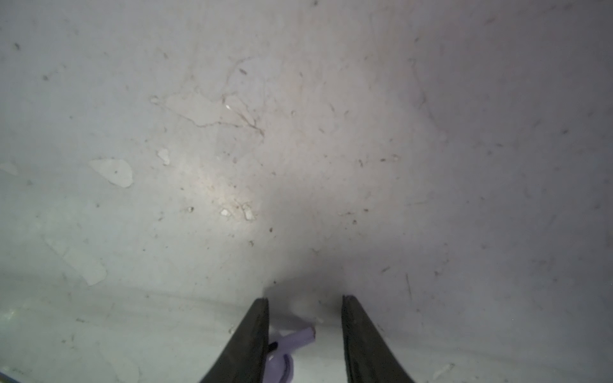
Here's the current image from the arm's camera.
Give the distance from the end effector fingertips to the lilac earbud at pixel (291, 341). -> I'd put it at 1.8 cm.
